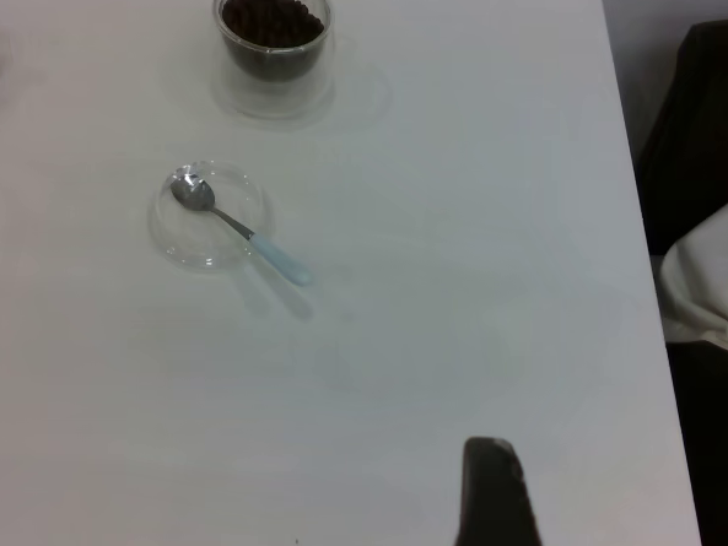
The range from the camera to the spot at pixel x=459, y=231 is 56.0 centimetres.
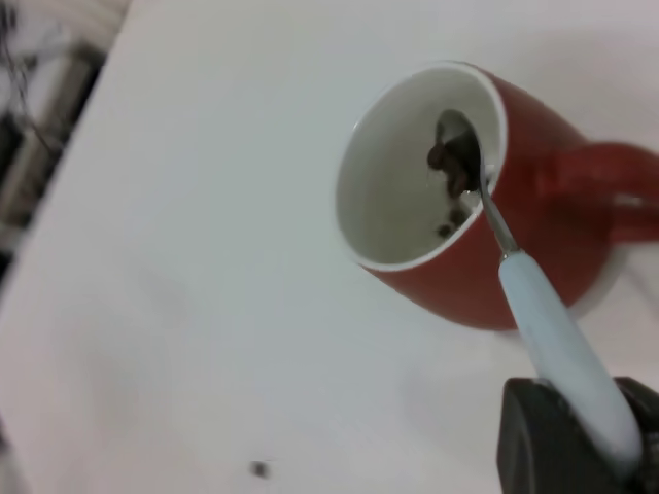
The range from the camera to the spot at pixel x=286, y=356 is 35.8 centimetres.
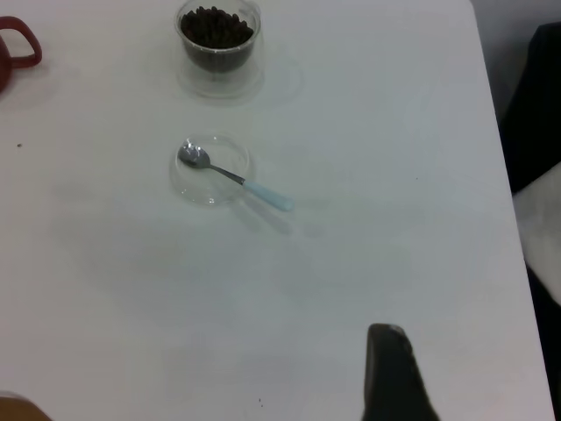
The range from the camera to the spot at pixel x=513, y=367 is 46.7 centimetres.
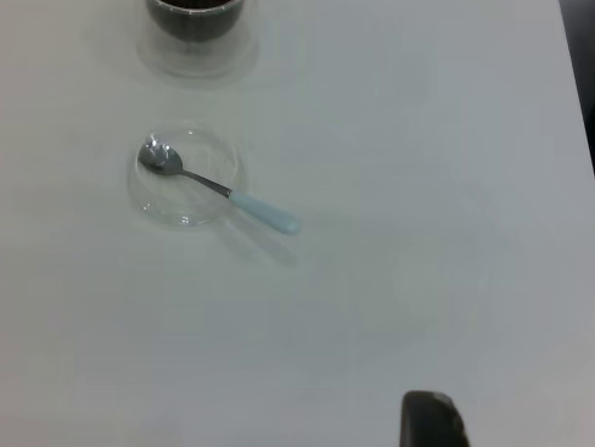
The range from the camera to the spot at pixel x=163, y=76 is 59.2 centimetres.
